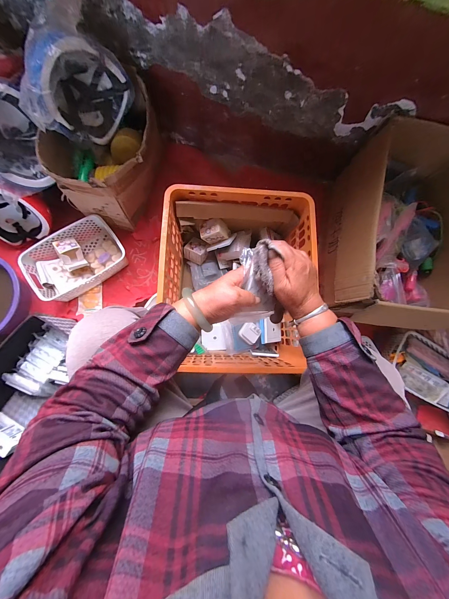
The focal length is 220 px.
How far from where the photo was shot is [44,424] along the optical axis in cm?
22.8

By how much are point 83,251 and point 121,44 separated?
603 mm

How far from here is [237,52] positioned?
579 millimetres

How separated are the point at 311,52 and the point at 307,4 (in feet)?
0.292

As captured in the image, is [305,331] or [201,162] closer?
[305,331]

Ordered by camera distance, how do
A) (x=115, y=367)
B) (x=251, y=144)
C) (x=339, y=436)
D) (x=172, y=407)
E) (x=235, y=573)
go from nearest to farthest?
1. (x=235, y=573)
2. (x=115, y=367)
3. (x=339, y=436)
4. (x=172, y=407)
5. (x=251, y=144)

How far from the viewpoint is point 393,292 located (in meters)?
0.671

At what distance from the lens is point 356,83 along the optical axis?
0.598m

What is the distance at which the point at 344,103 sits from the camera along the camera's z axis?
0.649 meters

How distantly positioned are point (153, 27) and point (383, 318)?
0.972 meters

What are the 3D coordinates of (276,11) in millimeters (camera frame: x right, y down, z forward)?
(114, -628, 492)

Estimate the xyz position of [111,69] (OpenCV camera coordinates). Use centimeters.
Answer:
(-29.4, -59.5, 58.3)

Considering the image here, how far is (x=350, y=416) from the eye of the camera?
30.5 cm

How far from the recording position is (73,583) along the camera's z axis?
0.424ft

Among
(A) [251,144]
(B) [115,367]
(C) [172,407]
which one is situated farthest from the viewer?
(A) [251,144]

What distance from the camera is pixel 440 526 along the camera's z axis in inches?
7.39

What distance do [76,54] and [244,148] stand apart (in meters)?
0.558

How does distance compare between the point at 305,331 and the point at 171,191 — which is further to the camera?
the point at 171,191

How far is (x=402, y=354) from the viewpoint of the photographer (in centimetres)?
77.9

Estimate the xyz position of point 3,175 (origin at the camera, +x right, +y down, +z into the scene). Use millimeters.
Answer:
(-592, -332, 604)

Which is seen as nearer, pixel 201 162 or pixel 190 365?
pixel 190 365

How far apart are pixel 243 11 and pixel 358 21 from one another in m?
0.253

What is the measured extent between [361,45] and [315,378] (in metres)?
0.757
